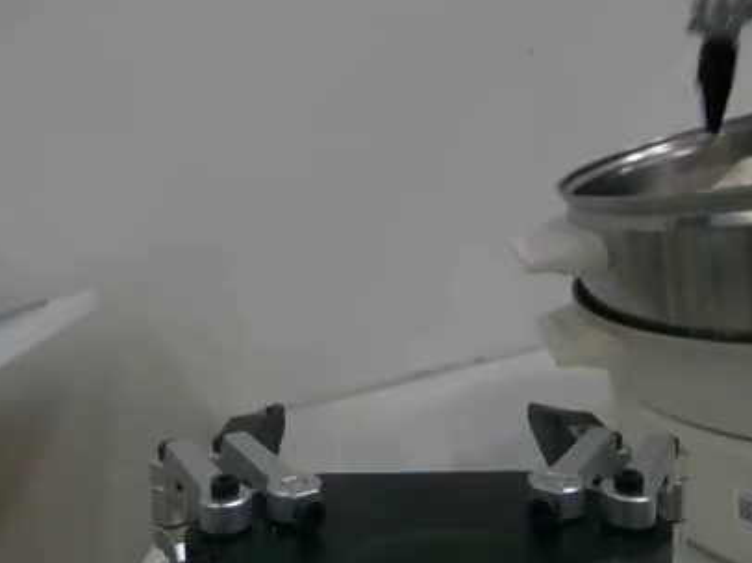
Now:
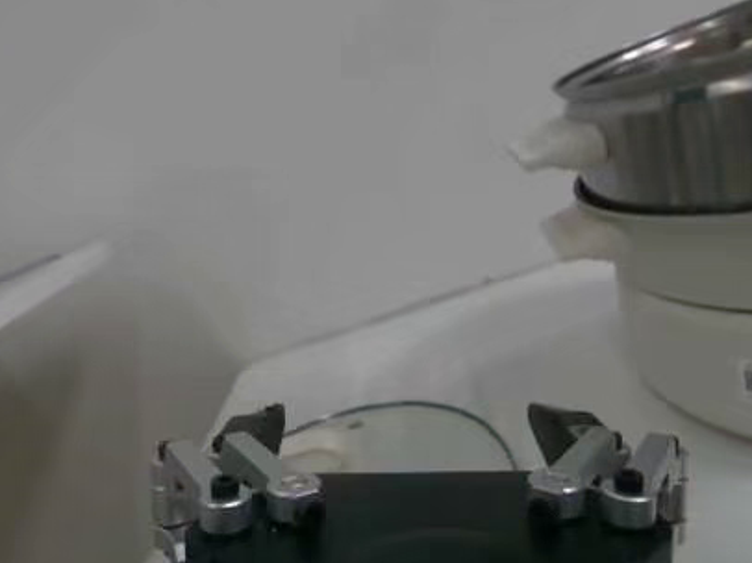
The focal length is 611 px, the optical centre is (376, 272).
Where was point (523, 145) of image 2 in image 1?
[525, 244]
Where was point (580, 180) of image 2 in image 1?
[579, 280]
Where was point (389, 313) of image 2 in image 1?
[376, 384]
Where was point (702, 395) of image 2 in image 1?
[693, 516]
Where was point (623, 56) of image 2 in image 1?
[626, 158]
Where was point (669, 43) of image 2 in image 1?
[672, 149]
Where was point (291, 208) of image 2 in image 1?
[286, 271]
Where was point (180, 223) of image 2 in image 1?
[172, 276]
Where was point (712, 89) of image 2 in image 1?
[715, 219]
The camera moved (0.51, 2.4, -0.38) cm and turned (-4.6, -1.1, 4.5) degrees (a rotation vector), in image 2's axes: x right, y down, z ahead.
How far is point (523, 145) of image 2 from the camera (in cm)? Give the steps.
Same point in image 1: (525, 244)
Lens distortion: small
With the camera's turn undone = (525, 244) rotated by (4.6, 1.1, -4.5) degrees = (534, 182)
Parallax in y = 182 - 145 = 37 px
Pixels from centre = 182 - 272 = -90 px
Depth = (focal length * move down - pixels from centre * move ahead) / parallax = (611 * 2.4 - (-90) * (-0.38)) / 37 = (1466.4 - 34.2) / 37 = 1432.2 / 37 = 38.7 cm
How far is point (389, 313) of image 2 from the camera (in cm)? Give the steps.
Same point in image 1: (376, 384)
Lens distortion: small
With the camera's turn undone = (376, 384) rotated by (4.6, 1.1, -4.5) degrees = (394, 333)
Parallax in y = 333 - 313 = 20 px
Pixels from centre = 333 - 272 = 61 px
Depth = (focal length * move down - pixels from centre * move ahead) / parallax = (611 * 2.4 - 61 * (-0.38)) / 20 = (1466.4 - (-23.18)) / 20 = 1489.58 / 20 = 74.5 cm
